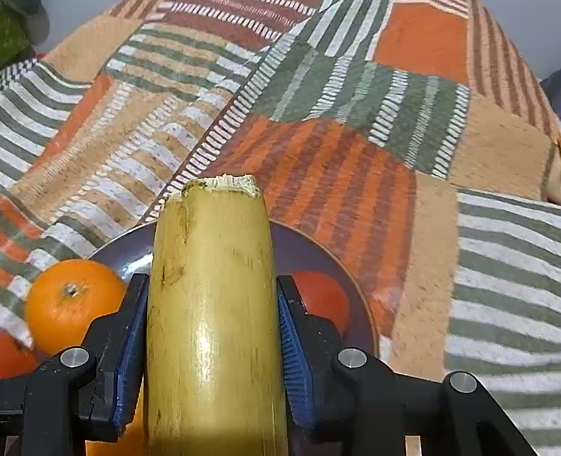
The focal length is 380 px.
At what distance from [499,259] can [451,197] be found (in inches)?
2.51

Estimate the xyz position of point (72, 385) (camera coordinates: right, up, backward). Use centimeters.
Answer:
(-4.1, -3.4, -6.5)

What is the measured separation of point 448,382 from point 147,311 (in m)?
0.081

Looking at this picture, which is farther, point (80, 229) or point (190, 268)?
point (80, 229)

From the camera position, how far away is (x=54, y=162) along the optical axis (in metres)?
0.282

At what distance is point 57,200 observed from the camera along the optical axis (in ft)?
0.913

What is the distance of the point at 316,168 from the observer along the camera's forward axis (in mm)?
301

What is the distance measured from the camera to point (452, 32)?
1.375 ft

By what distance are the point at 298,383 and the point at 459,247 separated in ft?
0.649

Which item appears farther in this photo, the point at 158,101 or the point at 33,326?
the point at 158,101

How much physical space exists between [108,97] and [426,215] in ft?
1.088

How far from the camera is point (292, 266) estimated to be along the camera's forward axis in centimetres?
22.3

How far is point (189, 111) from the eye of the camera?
30.4 centimetres

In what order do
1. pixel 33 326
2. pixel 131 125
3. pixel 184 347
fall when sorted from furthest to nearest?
pixel 131 125, pixel 33 326, pixel 184 347

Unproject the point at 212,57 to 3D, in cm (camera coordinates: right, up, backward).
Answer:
(-7.2, 19.1, -39.0)

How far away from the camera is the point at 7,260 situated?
24.1 centimetres

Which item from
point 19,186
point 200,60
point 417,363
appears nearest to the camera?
point 417,363

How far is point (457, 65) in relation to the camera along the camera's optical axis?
0.385 meters

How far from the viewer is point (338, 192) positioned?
0.281 metres

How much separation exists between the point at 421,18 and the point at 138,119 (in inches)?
15.23

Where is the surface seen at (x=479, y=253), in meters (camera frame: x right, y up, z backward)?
(0.138, -0.020, -0.235)

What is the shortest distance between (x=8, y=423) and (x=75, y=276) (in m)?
0.131

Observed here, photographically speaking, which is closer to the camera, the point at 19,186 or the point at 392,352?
the point at 392,352
